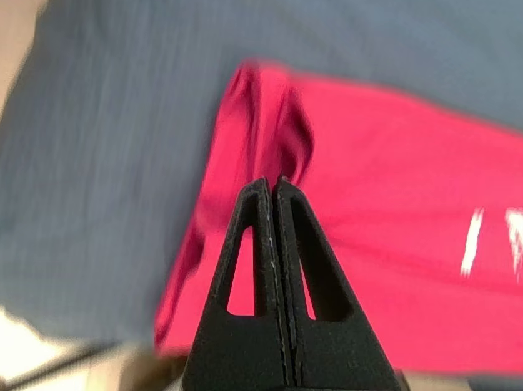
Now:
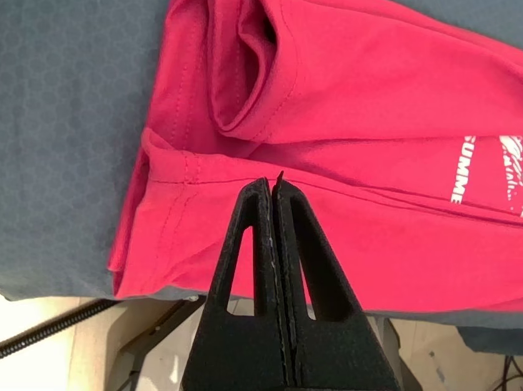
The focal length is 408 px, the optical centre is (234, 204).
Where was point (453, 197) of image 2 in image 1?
[463, 268]
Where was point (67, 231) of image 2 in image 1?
[120, 288]
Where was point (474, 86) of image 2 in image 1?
[482, 169]
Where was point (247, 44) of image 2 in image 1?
[285, 143]
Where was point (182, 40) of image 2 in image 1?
[231, 132]
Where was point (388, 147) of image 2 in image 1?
[404, 221]
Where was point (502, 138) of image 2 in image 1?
[508, 213]
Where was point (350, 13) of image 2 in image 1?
[374, 110]
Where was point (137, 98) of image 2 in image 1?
[190, 178]
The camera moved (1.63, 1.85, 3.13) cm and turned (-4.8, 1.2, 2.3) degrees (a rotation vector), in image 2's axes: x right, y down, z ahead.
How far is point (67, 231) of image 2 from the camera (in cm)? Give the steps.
Match in image 1: (120, 288)
Lens distortion: small
Corrected for the turn = (120, 288) rotated by (4.8, -1.2, -2.3) degrees = (115, 258)
Shift in x = 115 - 67 = 48 px
Pixels from centre = 115 - 234 = -119 px
Depth = (focal length · move right - pixels from centre · move ahead) / shift = (408 · 1.63 - (-119) · 3.13) / 48 = (665.04 - (-372.47)) / 48 = 1037.51 / 48 = 21.6 cm
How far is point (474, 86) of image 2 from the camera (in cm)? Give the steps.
Match in image 1: (482, 169)
Lens distortion: small
Corrected for the turn = (482, 169) rotated by (4.8, -1.2, -2.3) degrees = (471, 125)
Shift in y = 125 - 86 = 39 px
Pixels from centre = 125 - 204 = -79 px
Depth = (focal length · move down - pixels from centre · move ahead) / shift = (408 · 1.85 - (-79) · 3.13) / 39 = (754.8 - (-247.27)) / 39 = 1002.07 / 39 = 25.7 cm
